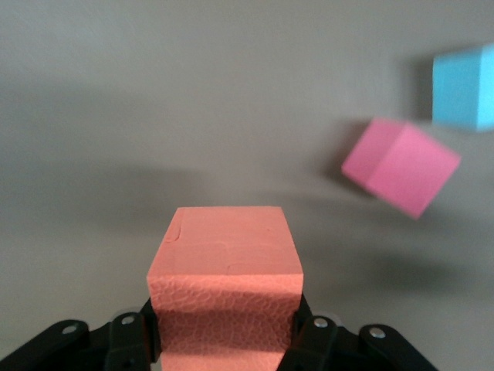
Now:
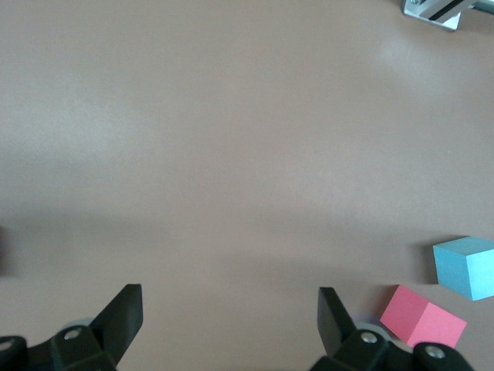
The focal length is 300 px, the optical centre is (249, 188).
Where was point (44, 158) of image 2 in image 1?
out of view
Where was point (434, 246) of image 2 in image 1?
[435, 61]
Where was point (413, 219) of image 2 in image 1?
[408, 15]
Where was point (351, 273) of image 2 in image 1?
[303, 98]
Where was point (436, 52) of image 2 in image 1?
out of view
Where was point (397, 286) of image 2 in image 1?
[371, 122]
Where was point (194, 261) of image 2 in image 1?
[69, 67]
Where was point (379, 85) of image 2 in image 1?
out of view
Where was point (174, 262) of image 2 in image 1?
[38, 66]
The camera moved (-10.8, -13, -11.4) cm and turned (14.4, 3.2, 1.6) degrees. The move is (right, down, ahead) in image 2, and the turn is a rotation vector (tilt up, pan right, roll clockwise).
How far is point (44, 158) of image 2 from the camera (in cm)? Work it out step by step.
Same point in image 1: out of view, so can't triangulate
Estimated depth ~ 36.2 cm
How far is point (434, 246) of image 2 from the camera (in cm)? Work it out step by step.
Same point in image 1: (435, 61)
Lens distortion: small
Corrected for the turn = (435, 61) rotated by (-14.4, -3.2, -1.6) degrees = (399, 141)
Disparity in y = 141 - 246 = -105 px
Pixels from centre = 141 - 188 = -47 px
Depth = (focal length * move down - pixels from centre * move ahead) / disparity = (300 * (-13) - (-47) * (-11.4)) / (-105) = (-3900 - 535.8) / (-105) = -4435.8 / (-105) = 42.2 cm
